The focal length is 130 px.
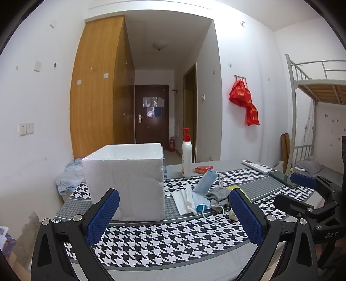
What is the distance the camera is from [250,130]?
1.606 m

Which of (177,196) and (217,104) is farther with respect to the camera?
(217,104)

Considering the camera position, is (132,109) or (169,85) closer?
(132,109)

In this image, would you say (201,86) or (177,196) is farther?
(201,86)

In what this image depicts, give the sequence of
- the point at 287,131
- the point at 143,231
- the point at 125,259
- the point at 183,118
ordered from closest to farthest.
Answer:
the point at 125,259 → the point at 143,231 → the point at 287,131 → the point at 183,118

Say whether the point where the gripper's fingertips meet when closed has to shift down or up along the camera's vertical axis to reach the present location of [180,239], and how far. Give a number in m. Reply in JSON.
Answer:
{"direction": "down", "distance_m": 0.151}

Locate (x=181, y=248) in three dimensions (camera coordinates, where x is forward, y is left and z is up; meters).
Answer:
(0.209, -0.014, -0.191)

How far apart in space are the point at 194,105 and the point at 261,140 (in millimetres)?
1405

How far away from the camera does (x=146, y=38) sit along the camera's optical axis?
5.812 feet

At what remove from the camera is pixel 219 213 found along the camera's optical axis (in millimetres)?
309

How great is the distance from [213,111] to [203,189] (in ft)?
4.907

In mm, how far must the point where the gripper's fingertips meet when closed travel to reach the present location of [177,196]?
285

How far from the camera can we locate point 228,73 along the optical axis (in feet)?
4.506

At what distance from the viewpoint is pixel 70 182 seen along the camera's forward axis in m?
0.914

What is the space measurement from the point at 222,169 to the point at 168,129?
351.4 centimetres

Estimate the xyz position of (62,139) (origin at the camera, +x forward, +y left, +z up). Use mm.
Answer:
(1061, 1211, 112)

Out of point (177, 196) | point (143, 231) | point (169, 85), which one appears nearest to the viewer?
point (143, 231)

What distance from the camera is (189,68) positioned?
241.7 centimetres

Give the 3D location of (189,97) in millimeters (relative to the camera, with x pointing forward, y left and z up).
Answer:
(2825, -344, 1188)

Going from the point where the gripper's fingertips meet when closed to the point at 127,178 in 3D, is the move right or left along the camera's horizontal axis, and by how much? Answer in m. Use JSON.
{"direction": "left", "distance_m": 0.093}

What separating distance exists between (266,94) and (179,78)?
7.530 feet

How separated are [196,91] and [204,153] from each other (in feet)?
3.613

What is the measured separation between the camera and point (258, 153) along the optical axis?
172.5 centimetres

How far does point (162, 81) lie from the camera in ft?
12.043

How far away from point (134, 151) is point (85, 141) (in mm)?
1309

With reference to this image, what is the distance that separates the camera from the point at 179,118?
3401mm

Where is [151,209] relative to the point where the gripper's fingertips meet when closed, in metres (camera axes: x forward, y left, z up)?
(0.146, 0.050, -0.098)
